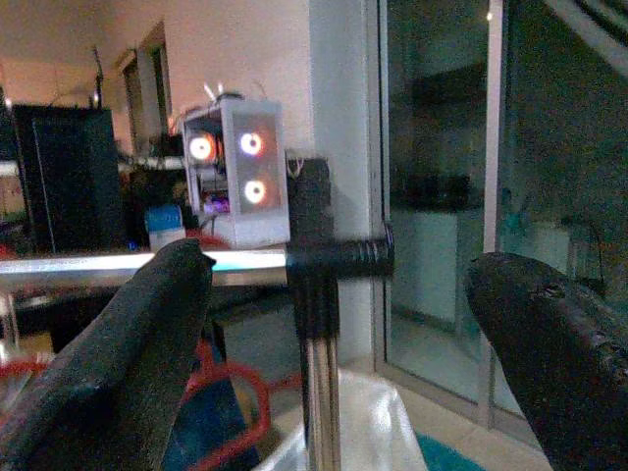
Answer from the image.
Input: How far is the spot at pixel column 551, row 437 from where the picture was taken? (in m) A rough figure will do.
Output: I'd estimate 0.07 metres.
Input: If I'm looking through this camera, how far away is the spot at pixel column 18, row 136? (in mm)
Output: 844 millimetres.
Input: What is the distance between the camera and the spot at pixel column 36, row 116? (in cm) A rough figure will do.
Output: It's 86 centimetres away.
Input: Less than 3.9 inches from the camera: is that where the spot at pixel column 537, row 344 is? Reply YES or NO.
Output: YES
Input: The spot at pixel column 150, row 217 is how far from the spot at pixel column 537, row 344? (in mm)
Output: It comes to 1134 millimetres.
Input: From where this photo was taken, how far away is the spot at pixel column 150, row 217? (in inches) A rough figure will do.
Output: The spot at pixel column 150, row 217 sits about 43 inches away.
